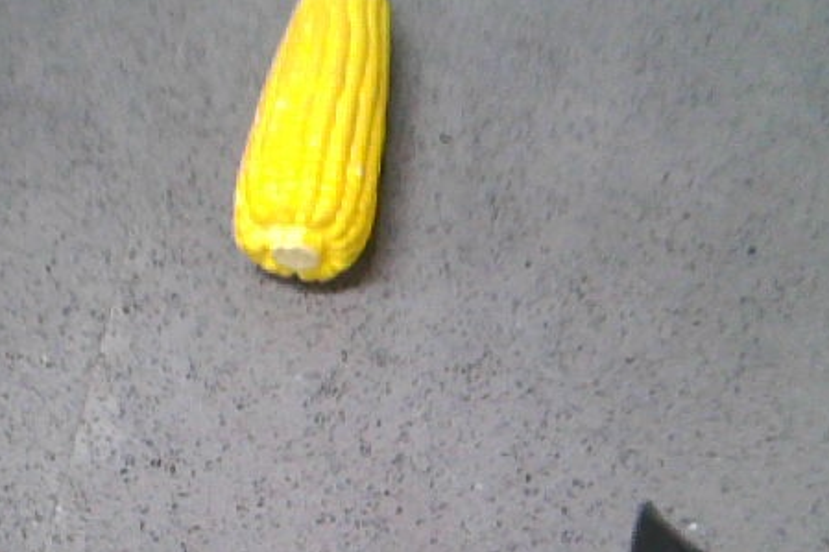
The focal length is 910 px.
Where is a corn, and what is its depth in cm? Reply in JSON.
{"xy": [309, 174], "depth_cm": 31.4}
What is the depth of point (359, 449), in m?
0.301
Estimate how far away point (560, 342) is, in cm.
32.2
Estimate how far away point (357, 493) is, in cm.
29.2
